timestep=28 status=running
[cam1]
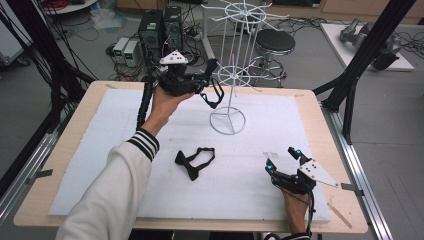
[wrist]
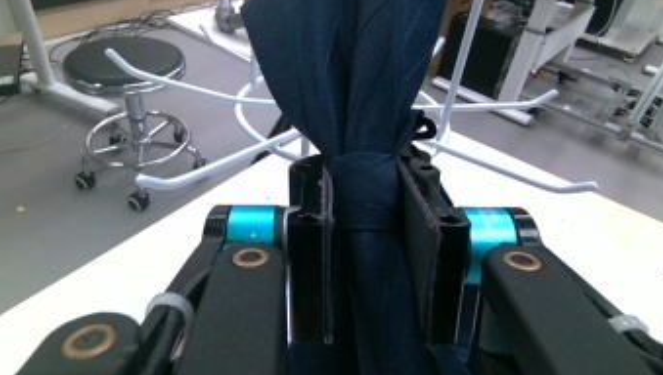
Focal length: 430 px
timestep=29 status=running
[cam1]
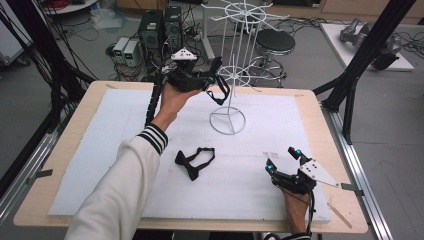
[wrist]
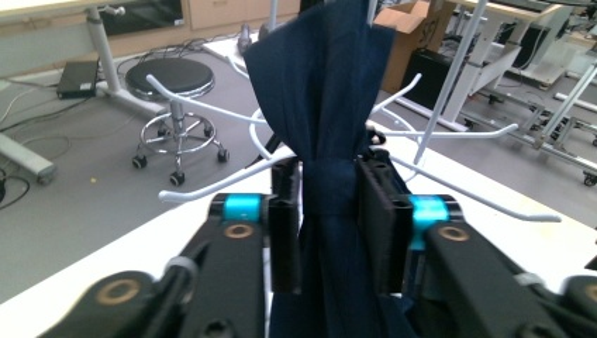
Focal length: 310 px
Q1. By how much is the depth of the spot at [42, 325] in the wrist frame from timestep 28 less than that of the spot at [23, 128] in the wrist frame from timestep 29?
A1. 1.13 m.

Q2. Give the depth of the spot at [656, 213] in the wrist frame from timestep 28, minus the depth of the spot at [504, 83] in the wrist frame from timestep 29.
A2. -1.01 m.

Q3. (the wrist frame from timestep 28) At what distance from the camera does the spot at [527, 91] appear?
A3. 2.18 m.

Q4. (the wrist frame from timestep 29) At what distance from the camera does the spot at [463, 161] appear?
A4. 1.65 m.

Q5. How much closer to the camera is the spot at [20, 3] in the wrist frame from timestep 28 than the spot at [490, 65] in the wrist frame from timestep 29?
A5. 0.32 m.

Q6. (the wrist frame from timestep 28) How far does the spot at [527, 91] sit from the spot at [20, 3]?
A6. 2.23 m.

